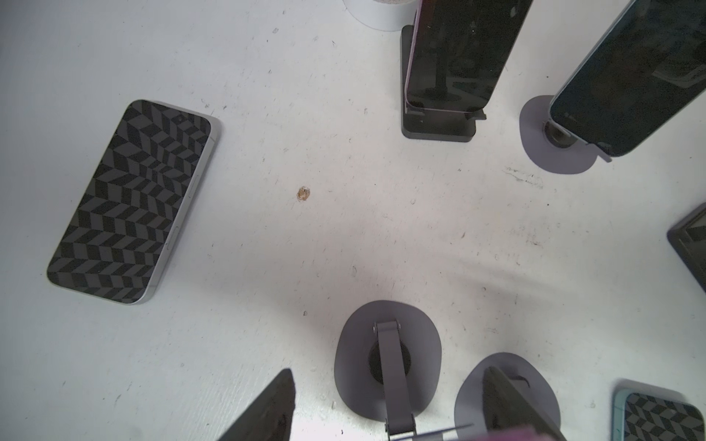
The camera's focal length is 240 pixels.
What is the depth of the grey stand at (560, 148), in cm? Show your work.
Physical size ≈ 8.5 cm
Opposite edges: (522, 108), (582, 171)
Apparent size = √((582 − 522)² + (171 − 108)²) = 87 px
Depth = focal length × physical size ÷ apparent size = 240 × 8.5 ÷ 87 = 23.4 cm
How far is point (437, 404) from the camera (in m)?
0.192
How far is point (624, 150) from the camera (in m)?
0.197
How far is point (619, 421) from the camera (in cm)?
19.7
